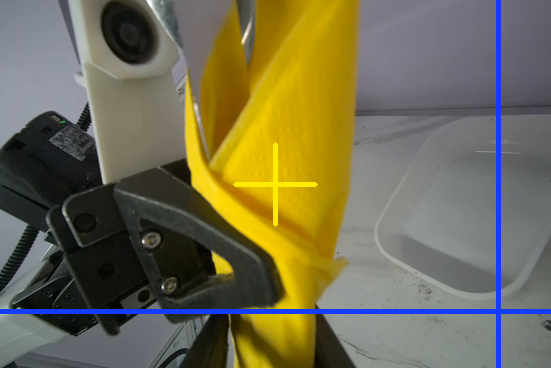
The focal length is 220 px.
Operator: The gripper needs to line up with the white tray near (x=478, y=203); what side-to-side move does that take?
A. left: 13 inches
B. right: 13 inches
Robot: B
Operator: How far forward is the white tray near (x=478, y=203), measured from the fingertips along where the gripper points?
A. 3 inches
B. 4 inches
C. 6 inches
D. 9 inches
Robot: D
